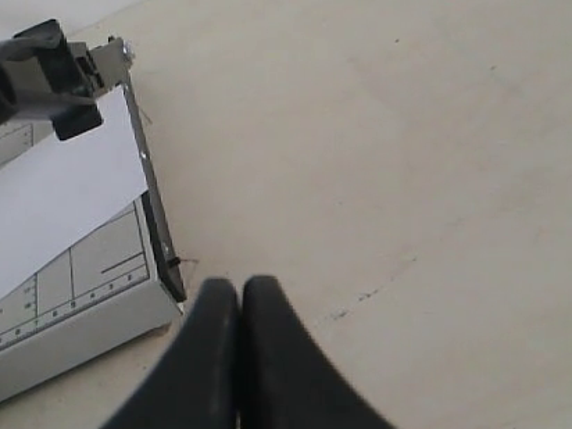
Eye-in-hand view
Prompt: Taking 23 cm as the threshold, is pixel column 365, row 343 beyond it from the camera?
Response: yes

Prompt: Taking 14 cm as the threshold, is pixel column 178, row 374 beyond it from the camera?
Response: no

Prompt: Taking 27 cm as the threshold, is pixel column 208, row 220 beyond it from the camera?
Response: yes

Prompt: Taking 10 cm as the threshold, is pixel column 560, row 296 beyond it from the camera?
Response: yes

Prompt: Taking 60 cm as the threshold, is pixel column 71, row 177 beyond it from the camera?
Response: no

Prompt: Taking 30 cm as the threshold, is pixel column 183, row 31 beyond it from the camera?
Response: yes

